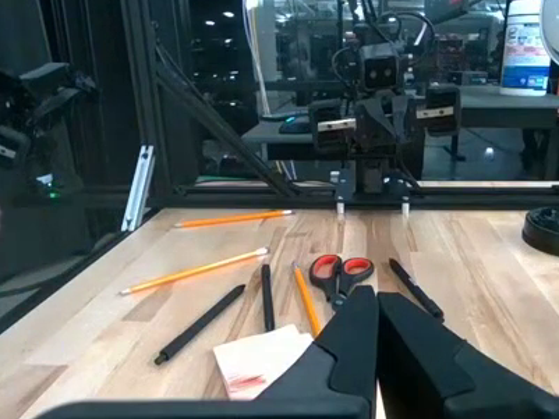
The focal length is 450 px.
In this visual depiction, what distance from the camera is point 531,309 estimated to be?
1.396 feet

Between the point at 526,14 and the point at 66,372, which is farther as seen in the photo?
the point at 526,14

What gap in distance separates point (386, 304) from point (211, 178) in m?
0.855

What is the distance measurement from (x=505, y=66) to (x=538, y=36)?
0.337ft

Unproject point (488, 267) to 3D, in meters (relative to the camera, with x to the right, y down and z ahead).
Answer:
(0.253, 0.071, 0.518)

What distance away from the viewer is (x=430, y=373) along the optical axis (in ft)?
0.201

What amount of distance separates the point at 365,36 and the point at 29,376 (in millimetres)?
537

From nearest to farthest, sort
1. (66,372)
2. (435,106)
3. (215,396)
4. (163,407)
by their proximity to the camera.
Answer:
(163,407), (215,396), (66,372), (435,106)

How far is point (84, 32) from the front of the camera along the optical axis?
2.603 m

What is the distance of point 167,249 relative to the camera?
25.04 inches

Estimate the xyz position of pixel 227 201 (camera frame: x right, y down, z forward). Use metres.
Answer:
(-0.085, -0.014, 0.795)

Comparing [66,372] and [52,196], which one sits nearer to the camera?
[66,372]

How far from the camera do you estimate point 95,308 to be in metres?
0.494

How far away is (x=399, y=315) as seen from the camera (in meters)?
0.084

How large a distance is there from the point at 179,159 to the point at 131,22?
22.6 centimetres

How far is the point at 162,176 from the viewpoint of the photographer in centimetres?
79.6

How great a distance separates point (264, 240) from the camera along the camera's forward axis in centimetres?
64.9

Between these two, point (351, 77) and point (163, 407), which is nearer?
point (163, 407)

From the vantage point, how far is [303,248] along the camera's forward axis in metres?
0.608

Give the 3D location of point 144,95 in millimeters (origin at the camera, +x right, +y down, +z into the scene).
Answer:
(-211, -181, 756)

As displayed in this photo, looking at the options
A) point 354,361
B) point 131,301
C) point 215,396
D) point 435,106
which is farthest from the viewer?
point 435,106

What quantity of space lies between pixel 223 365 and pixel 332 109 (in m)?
0.339

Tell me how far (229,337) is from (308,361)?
14.72 inches
